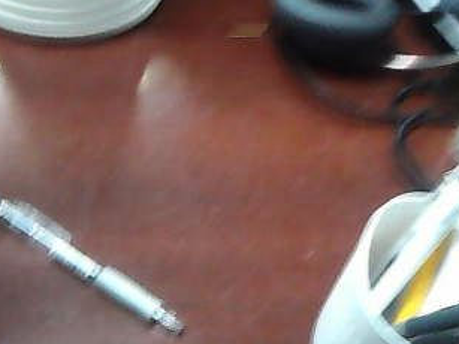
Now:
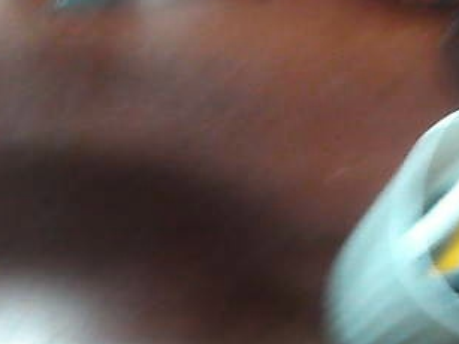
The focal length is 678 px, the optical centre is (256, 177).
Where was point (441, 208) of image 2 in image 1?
[391, 273]
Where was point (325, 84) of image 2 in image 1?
[292, 183]
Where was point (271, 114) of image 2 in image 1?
[249, 209]
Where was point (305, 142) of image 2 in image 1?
[279, 231]
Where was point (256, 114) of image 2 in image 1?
[237, 209]
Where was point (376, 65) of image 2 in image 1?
[332, 167]
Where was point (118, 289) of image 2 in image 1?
out of view
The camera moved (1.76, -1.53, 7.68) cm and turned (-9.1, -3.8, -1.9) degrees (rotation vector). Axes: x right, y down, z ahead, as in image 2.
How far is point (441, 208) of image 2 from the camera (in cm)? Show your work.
Match in image 1: (391, 273)
Lens distortion: small
Without the rotation = (391, 273) rotated by (9.1, 3.8, 1.9) degrees = (435, 170)
Shift in y = 170 - 208 = -38 px
Pixels from centre = 170 - 177 = -7 px
Depth = (focal length * move down - pixels from centre * move ahead) / shift = (678 * (-1.53) - (-7) * 7.68) / (-38) = (-1037.34 - (-53.76)) / (-38) = -983.58 / (-38) = 25.9 cm
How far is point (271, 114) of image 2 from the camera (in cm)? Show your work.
Match in image 1: (249, 209)
Lens distortion: small
Without the rotation = (249, 209) rotated by (9.1, 3.8, 1.9) degrees = (295, 101)
Shift in x = 295 - 271 = 24 px
Pixels from centre = 295 - 256 = 39 px
Depth = (focal length * move right - pixels from centre * move ahead) / shift = (678 * 1.76 - 39 * 7.68) / 24 = (1193.28 - 299.52) / 24 = 893.76 / 24 = 37.2 cm
